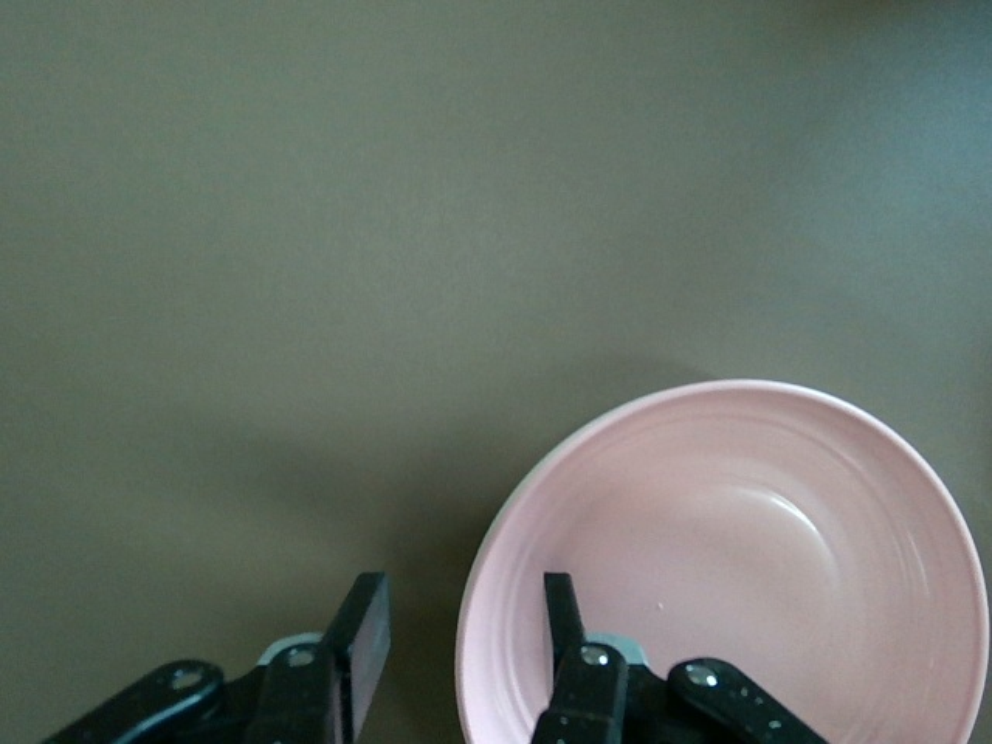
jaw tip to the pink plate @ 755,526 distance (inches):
5
